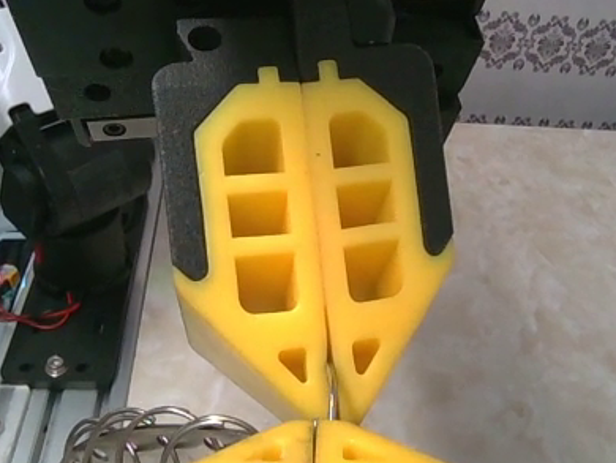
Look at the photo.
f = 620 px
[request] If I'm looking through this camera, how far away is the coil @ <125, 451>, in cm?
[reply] 36.5 cm.
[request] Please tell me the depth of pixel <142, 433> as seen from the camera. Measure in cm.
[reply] 37.4 cm.
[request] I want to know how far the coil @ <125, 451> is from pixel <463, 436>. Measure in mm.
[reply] 210 mm.
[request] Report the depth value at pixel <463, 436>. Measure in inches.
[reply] 15.8 in.
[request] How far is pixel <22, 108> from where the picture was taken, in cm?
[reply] 35.4 cm.
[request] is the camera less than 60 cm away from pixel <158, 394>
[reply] Yes.
